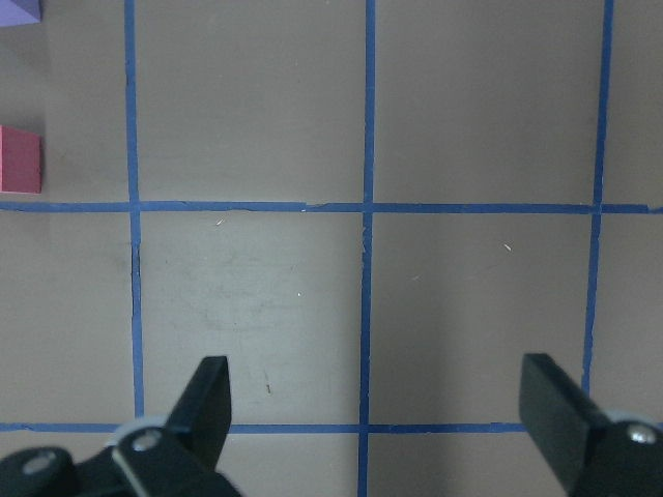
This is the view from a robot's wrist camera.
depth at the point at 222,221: 0.502m
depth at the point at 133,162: 0.495m
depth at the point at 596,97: 0.498m
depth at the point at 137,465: 0.091m
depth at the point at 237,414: 0.520m
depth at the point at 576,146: 0.502m
